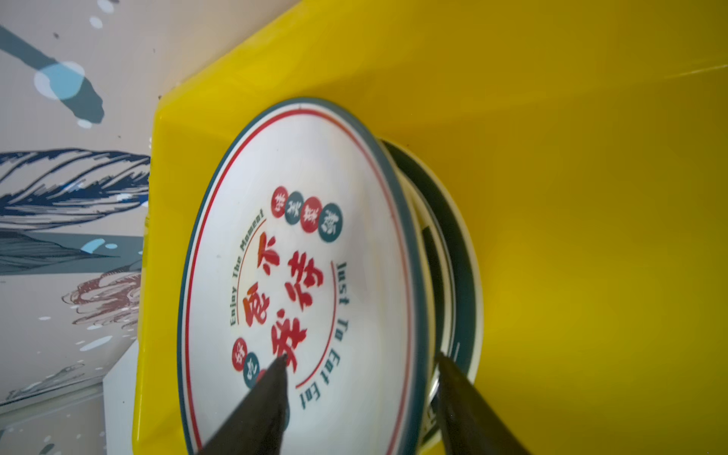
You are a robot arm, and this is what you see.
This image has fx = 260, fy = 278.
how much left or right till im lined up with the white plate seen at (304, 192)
3.1 cm to the left.
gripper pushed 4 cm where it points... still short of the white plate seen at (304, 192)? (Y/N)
Y.
